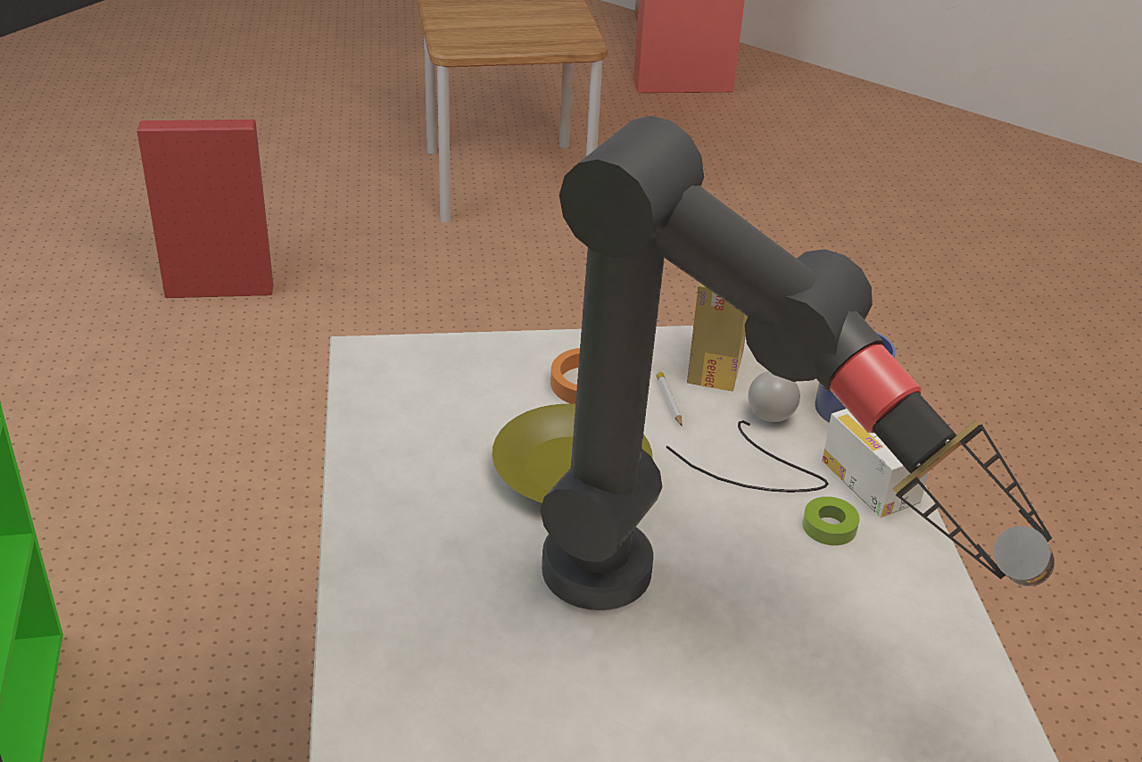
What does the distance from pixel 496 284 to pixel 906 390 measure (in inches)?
82.87

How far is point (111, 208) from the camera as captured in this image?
350.2 cm

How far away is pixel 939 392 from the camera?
301.5cm

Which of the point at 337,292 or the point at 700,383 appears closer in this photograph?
the point at 700,383

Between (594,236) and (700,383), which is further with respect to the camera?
(700,383)

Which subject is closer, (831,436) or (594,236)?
(594,236)

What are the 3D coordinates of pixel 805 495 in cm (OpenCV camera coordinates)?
(28.5, 13.9, 164.2)

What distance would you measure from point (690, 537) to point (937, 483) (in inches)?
52.72

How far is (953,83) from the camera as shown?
4.167 meters

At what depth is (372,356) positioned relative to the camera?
1.832m

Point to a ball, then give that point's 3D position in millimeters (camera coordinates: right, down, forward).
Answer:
[773,397], at (256, 21, 1710)

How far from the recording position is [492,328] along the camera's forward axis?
313.9 cm

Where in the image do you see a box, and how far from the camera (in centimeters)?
(867,465), 160.9 centimeters

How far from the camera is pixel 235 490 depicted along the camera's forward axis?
104.77 inches

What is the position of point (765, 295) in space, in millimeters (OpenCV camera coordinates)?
(183, -80, 1270)

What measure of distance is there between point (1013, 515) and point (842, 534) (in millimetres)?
1271

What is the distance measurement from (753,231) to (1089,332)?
224.3 cm

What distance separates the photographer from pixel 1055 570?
101.44 inches

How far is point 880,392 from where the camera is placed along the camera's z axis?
4.138ft
